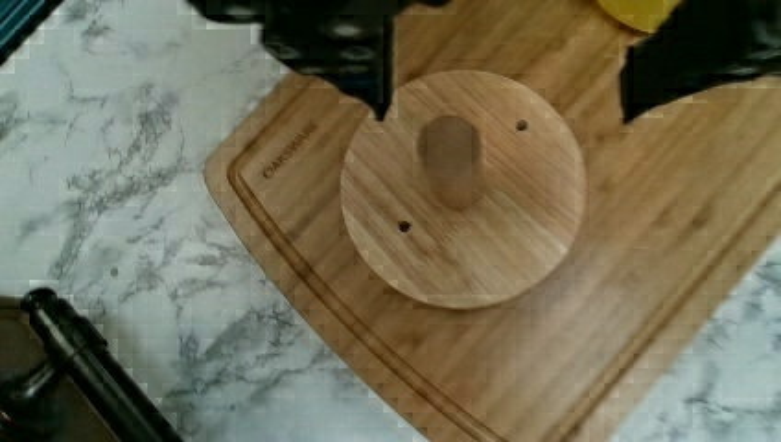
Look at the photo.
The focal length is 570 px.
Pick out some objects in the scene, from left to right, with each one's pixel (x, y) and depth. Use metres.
round wooden lid: [525, 218]; 0.320 m
wooden cutting board: [682, 199]; 0.334 m

